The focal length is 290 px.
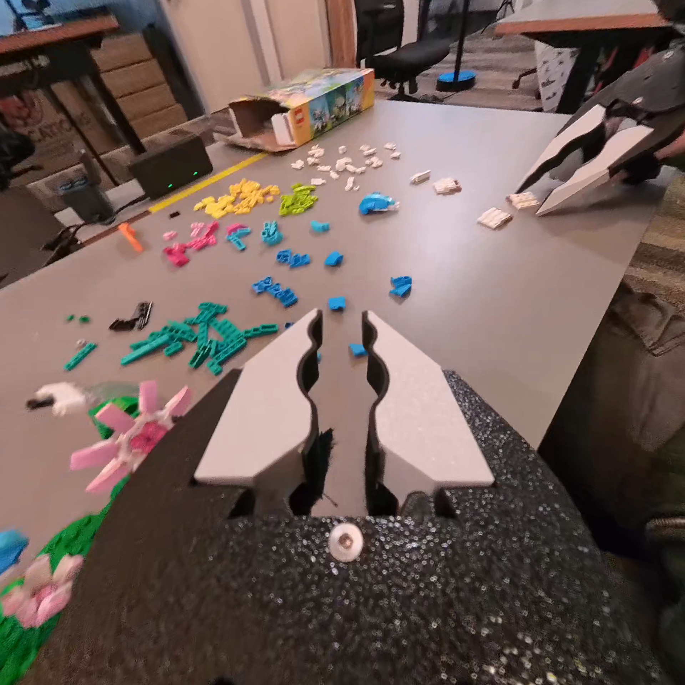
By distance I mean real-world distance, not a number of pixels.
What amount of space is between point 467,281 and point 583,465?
257 millimetres

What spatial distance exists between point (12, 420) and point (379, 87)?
13.802 ft

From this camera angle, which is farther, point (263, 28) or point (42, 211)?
point (263, 28)

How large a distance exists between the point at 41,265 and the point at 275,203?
0.345 meters

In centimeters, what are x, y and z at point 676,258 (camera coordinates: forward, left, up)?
(118.6, -137.9, 34.5)

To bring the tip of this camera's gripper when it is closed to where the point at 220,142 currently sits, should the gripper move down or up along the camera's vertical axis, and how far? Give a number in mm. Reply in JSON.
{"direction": "up", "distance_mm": 426}

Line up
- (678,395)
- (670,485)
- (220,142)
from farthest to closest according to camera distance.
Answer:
(220,142) → (678,395) → (670,485)

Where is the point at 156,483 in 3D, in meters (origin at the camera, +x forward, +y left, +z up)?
(0.062, 0.040, -0.030)

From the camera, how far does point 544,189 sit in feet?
1.196

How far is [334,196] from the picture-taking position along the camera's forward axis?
16.59 inches

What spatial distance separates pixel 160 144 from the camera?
301.5 centimetres

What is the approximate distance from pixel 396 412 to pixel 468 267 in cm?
26.2

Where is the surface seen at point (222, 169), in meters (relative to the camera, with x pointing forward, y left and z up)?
(0.538, 0.225, 0.323)

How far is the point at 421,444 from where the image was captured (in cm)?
7.1

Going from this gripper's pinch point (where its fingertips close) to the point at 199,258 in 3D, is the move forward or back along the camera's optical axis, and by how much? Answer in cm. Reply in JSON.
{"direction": "forward", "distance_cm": 21.1}

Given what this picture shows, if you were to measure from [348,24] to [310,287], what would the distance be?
3845mm

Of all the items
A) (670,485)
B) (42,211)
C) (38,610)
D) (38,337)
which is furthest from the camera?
(42,211)

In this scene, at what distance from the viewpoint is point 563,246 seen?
0.296 meters

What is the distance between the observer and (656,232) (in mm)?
1299

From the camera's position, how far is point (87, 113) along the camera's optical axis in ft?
9.108

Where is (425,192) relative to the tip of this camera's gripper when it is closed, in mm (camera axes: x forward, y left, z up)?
(244, -115, 191)

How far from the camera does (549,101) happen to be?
2.075 m

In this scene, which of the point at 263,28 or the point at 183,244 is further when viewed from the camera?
the point at 263,28

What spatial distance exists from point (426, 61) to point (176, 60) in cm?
278.2

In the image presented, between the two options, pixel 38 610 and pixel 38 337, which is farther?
pixel 38 337

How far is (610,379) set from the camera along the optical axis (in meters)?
0.315

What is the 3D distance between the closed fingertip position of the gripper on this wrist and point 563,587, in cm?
12.4
